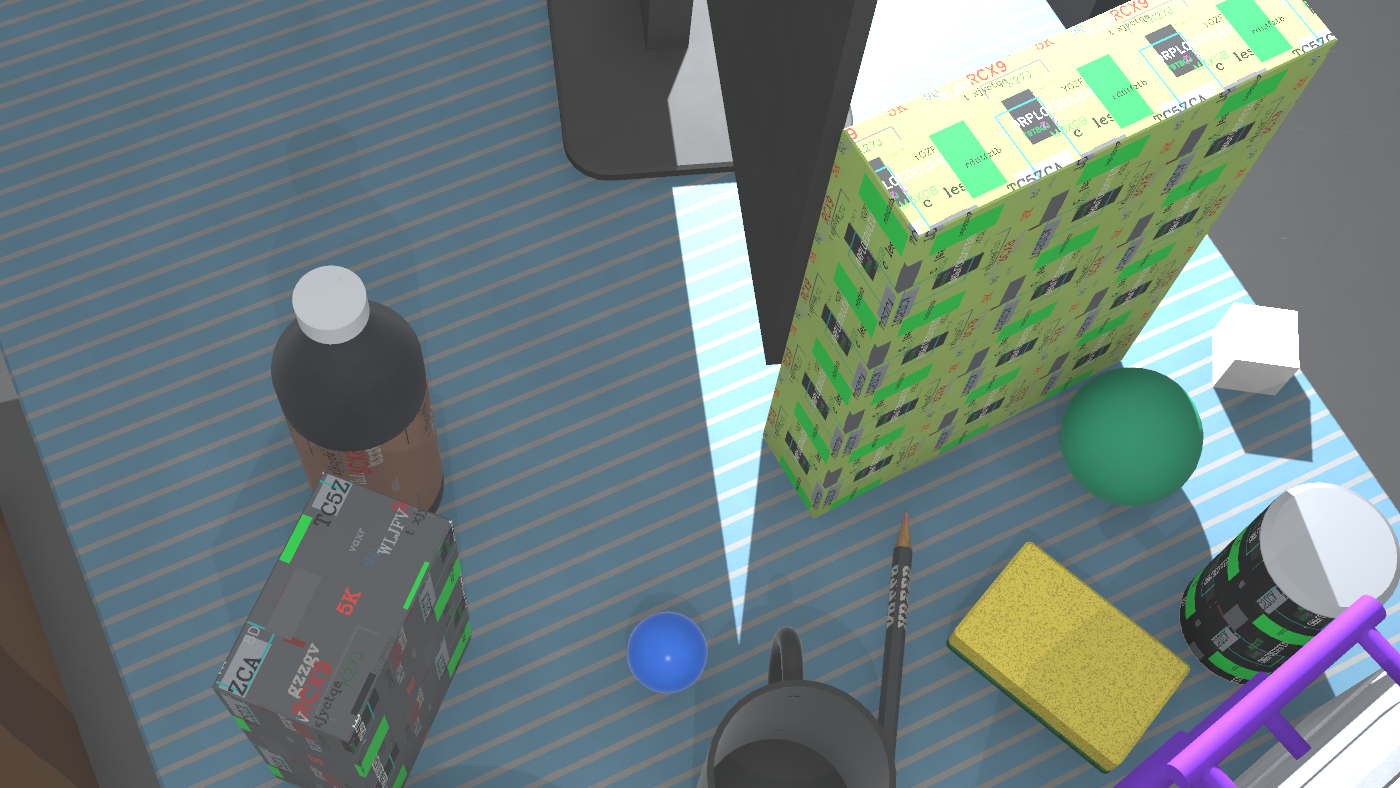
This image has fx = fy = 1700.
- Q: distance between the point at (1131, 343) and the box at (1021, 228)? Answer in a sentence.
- The distance is about 27.4 cm.
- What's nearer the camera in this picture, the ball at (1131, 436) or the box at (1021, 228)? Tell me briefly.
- The box, by the look of it.
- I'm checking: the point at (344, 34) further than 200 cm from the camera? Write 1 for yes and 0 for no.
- 0
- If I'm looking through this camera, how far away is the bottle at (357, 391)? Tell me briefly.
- Somewhere near 72.8 cm.
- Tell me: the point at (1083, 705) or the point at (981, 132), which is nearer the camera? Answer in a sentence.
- It's the point at (981, 132).
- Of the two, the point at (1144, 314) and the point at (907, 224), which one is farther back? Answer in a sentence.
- The point at (1144, 314) is the farther one.
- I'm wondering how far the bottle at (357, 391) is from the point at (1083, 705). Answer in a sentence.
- It's about 38.6 cm.
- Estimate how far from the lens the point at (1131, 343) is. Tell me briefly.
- Approximately 92.7 cm.
